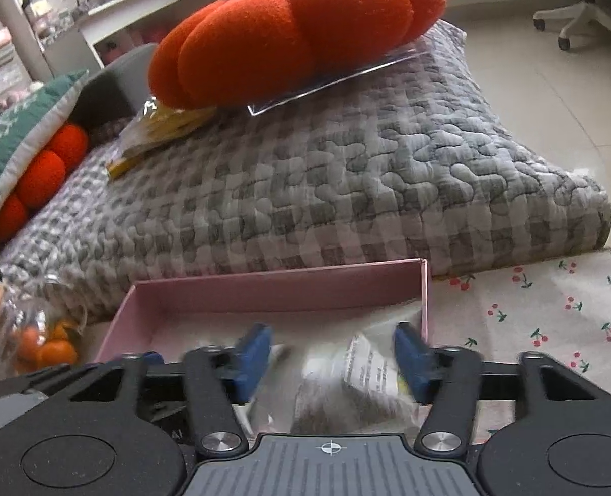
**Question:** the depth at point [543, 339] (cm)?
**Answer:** Roughly 19.1cm

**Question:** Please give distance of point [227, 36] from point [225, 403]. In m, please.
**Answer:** Roughly 0.317m

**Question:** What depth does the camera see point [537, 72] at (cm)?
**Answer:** Roughly 99.7cm

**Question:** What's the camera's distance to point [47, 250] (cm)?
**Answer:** Roughly 48.5cm

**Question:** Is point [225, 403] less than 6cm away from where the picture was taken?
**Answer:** No

